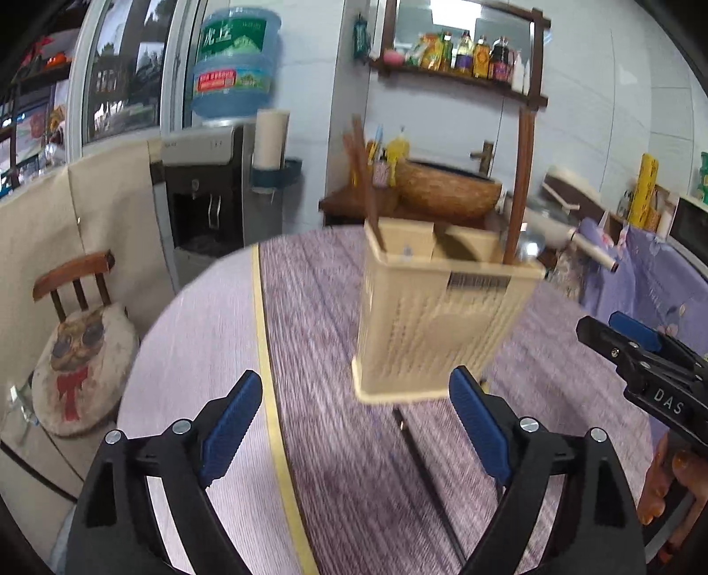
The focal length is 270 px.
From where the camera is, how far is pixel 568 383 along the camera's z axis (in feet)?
0.892

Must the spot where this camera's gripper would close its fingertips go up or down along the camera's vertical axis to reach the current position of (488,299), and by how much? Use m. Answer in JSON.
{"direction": "up", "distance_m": 0.033}

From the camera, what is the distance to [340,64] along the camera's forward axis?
62.4 centimetres

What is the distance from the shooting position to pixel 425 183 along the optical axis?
73.3cm

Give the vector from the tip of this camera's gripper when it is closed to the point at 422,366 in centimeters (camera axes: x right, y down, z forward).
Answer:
(5.8, 2.4, 9.2)

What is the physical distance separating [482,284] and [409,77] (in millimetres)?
1157

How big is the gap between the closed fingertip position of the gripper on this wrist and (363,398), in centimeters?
13.1

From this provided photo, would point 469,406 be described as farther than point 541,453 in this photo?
Yes

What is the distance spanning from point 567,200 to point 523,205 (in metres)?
0.891

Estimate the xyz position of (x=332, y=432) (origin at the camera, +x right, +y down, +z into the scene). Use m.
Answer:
(-0.019, 0.118, 0.216)

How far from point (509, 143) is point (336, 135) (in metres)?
0.732

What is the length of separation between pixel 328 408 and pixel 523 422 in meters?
0.197

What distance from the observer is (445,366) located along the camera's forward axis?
0.743 ft

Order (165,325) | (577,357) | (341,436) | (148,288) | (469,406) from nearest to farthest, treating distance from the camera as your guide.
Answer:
(469,406) → (341,436) → (165,325) → (577,357) → (148,288)

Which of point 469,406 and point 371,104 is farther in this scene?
point 371,104

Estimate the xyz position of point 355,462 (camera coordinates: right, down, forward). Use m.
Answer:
(0.001, 0.136, 0.193)

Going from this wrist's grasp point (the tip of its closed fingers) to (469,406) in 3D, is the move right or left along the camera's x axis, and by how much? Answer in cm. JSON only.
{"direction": "right", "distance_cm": 4.2}

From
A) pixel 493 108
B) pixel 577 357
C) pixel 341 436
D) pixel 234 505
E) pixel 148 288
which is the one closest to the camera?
pixel 234 505

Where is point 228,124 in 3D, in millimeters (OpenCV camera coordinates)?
(-334, -453, 552)

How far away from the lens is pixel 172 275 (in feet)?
2.760

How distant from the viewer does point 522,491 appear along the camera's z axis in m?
0.042

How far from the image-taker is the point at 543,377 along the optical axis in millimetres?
281

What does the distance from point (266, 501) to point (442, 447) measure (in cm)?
15.7

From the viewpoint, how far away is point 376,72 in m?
0.872

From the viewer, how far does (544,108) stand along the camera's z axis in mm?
729

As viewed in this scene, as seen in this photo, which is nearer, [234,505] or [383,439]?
[234,505]

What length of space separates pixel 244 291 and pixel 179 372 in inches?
6.22
